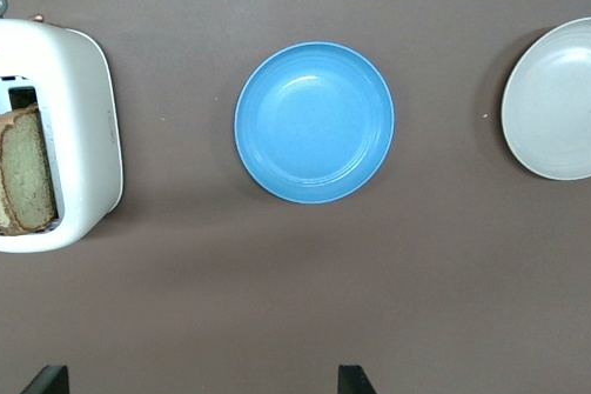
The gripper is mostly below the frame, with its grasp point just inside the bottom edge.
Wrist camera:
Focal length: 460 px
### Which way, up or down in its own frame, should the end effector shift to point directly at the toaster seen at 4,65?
Up

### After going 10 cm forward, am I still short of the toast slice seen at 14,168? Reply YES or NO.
YES

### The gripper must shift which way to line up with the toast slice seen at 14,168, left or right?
Left

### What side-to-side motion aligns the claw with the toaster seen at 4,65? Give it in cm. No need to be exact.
Left 20 cm

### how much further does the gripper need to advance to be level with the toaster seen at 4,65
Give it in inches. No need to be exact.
~10 in

